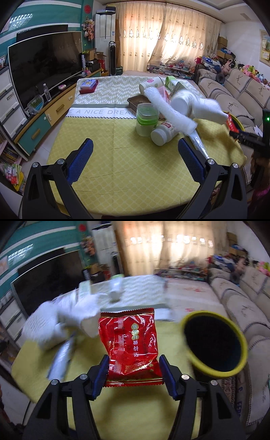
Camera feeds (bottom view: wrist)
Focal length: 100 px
<question>To pick up the red snack wrapper @ (131, 342), how wide is it across?
A) 4 cm
B) 6 cm</question>
<answer>B</answer>
<question>What's the range from the camera to the red snack wrapper @ (131, 342)?
A) 7 cm
B) 13 cm
C) 2 cm
D) 4 cm</question>
<answer>B</answer>
<question>What distance is the yellow tablecloth @ (135, 414) from the camera at?
A) 5 cm
B) 10 cm</question>
<answer>B</answer>
